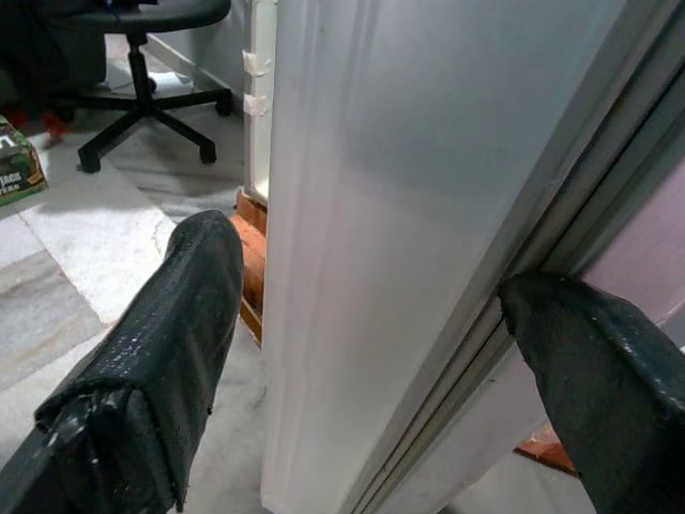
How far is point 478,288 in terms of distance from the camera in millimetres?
108

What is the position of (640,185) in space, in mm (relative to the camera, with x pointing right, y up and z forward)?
(54, 12, 77)

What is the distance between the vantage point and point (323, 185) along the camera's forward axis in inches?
4.94

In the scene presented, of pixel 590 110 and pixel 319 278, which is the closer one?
pixel 590 110

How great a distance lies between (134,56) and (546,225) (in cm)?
139.5

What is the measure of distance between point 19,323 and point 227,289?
103.9 cm

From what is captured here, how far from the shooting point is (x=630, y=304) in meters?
0.076

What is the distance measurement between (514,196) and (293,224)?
3.19 inches

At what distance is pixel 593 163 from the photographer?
7.9 cm

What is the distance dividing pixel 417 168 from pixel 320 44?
37 millimetres

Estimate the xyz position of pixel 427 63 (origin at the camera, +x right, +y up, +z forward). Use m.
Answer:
(0.017, 0.039, 0.088)

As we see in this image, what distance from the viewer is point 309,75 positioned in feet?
0.352

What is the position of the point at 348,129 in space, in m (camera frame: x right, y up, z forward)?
(0.002, 0.031, 0.108)

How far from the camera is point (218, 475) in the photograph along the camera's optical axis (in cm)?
74.6

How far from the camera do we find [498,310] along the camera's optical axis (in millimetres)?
109

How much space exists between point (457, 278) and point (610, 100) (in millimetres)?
52

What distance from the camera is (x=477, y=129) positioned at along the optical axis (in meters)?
0.087

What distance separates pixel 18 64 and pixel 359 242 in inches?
46.72

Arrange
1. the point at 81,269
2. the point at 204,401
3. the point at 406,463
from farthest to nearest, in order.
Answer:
the point at 81,269
the point at 406,463
the point at 204,401

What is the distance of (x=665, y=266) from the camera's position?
0.091 metres

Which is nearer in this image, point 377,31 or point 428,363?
point 377,31

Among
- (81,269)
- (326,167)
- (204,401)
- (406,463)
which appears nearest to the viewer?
(204,401)

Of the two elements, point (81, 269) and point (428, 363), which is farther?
point (81, 269)
